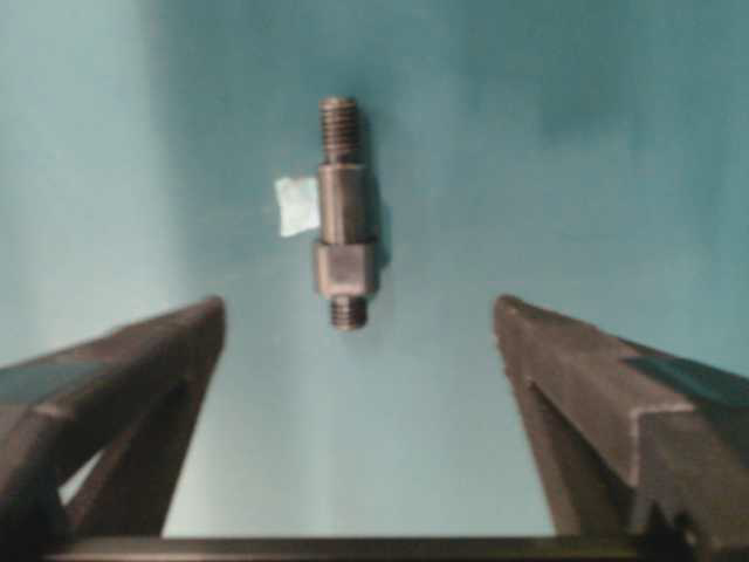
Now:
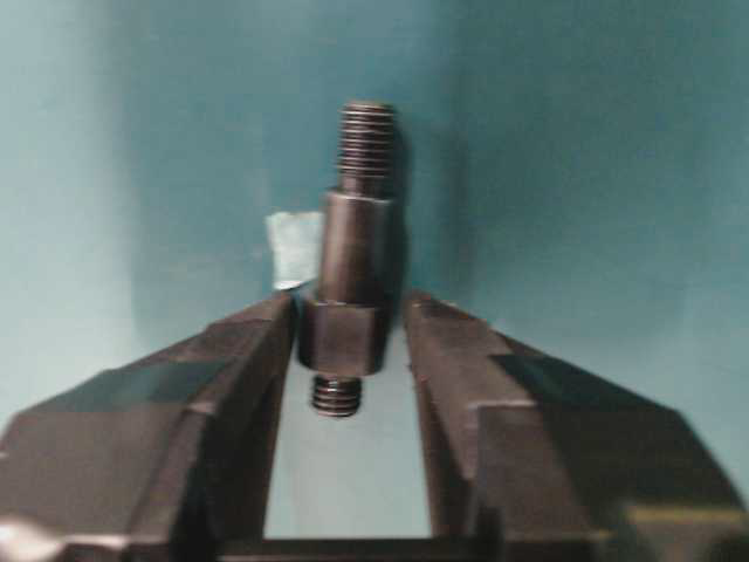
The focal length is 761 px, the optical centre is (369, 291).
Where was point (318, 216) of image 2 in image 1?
[313, 181]
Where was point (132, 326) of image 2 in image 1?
[176, 264]
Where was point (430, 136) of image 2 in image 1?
[391, 119]
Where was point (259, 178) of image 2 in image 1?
[268, 152]
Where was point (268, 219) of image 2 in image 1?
[275, 183]
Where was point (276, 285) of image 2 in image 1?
[282, 232]
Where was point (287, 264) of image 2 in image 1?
[290, 216]
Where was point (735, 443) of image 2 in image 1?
hidden
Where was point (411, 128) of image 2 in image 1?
[377, 114]
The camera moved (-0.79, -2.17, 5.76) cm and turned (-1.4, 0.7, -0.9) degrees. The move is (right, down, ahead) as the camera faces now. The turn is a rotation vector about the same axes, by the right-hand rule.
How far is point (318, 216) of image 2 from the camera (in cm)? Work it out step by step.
Same point in image 1: (313, 181)
Lens distortion: small
Corrected for the turn = (313, 181) rotated by (1.4, -0.7, 0.9) degrees = (305, 161)
Disparity in y = 161 - 216 = -55 px
Pixels from centre = 161 - 291 = -130 px
Depth = (focal length * move down - pixels from centre * move ahead) / disparity = (761 * (-2.17) - (-130) * 5.76) / (-55) = (-1651.37 - (-748.8)) / (-55) = -902.57 / (-55) = 16.4 cm
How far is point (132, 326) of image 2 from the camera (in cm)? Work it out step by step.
Same point in image 1: (176, 264)
Lens distortion: small
Corrected for the turn = (176, 264) rotated by (1.4, -0.7, 0.9) degrees = (166, 242)
Disparity in y = 242 - 326 = -84 px
Pixels from centre = 242 - 291 = -49 px
Depth = (focal length * move down - pixels from centre * move ahead) / disparity = (761 * (-2.17) - (-49) * 5.76) / (-84) = (-1651.37 - (-282.24)) / (-84) = -1369.13 / (-84) = 16.3 cm
